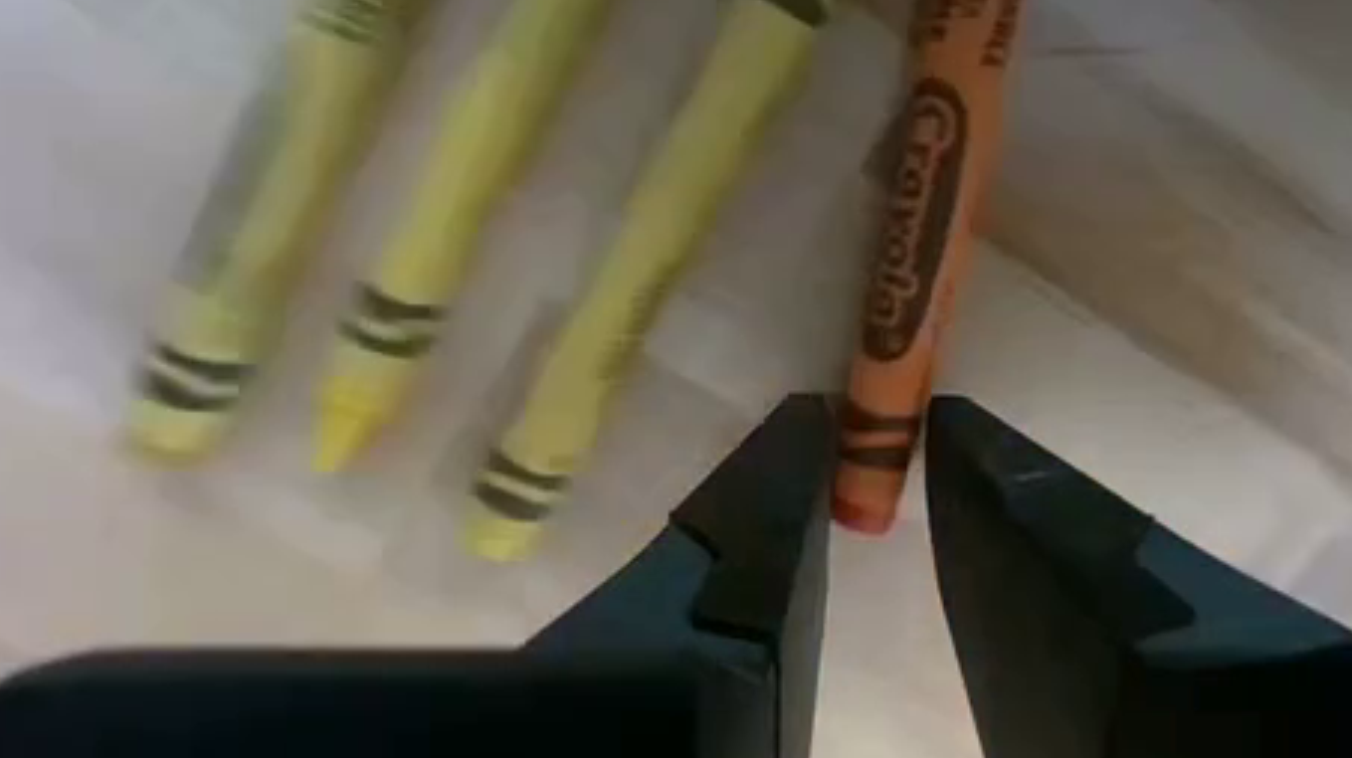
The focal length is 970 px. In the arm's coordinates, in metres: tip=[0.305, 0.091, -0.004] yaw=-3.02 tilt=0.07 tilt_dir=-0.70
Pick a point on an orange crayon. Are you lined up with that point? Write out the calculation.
Orange crayon: pixel (923, 201)
Where the gripper would land: (897, 451)
Offset right in the image: about 0.002 m
Offset up in the image: about 0.029 m
Image right, in the arm's axes = (cos(yaw), sin(yaw)) = (cos(-3.02), sin(-3.02)) = (-0.993, -0.121)
Image up, in the arm's axes = (-sin(yaw), cos(yaw)) = (0.121, -0.993)
Move = offset right * image right + offset up * image up = 0.002 * (-0.993, -0.121) + 0.029 * (0.121, -0.993) = (0.002, -0.029) m
Goal = tip + move = (0.305, 0.091) + (0.002, -0.029) = (0.307, 0.062) m
Length of the move = sqrt(0.002^2 + (-0.029)^2) = 0.029 m
Lined up (within 0.02 m)? 0.029 >= 0.02, so no
